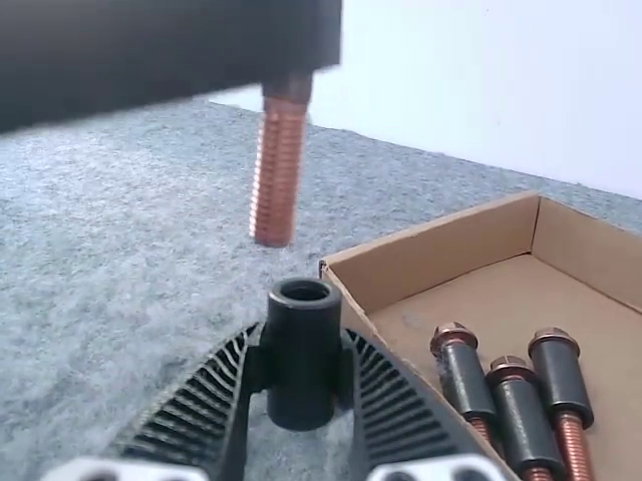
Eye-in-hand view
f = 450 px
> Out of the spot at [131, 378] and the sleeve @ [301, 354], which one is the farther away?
It would be the spot at [131, 378].
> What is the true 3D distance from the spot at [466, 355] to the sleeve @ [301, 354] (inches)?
Just about 4.0 in.
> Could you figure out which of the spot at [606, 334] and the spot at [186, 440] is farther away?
The spot at [606, 334], it's more distant.
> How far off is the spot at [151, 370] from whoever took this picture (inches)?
Looks like 8.1 in.
